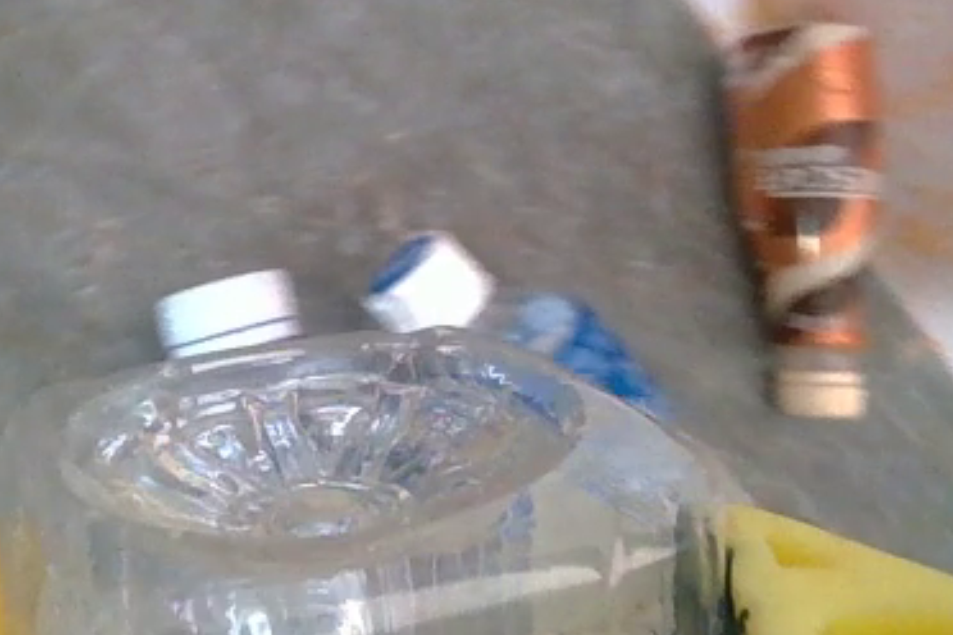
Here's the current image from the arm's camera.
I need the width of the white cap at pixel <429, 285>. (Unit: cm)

about 3.1cm

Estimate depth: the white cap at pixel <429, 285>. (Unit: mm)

about 281mm

